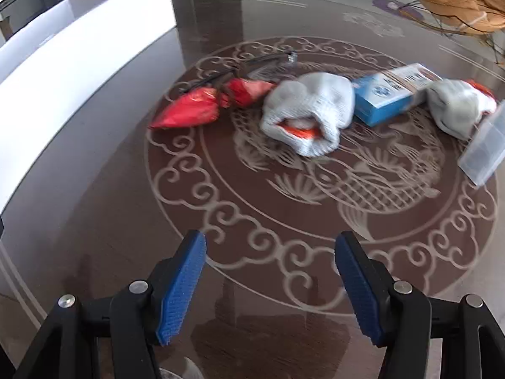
How far should the white knitted glove at (321, 96) move left/right, up/down and forward/back, in the camera's frame, to reach where the white container at (488, 138) is?
(A) right 143mm, then down 29mm, then back 29mm
(B) left 143mm, then down 29mm, then back 29mm
(C) left 143mm, then up 29mm, then back 29mm
(D) right 143mm, then up 29mm, then back 29mm
(A)
Is the width of the white knitted glove larger than 30mm?
(A) No
(B) Yes
(B)
Which way across the photo must the white container at (488, 138) be dragged so that it reaches the blue-white box at (387, 94)? Pick right or left.
(A) right
(B) left
(B)
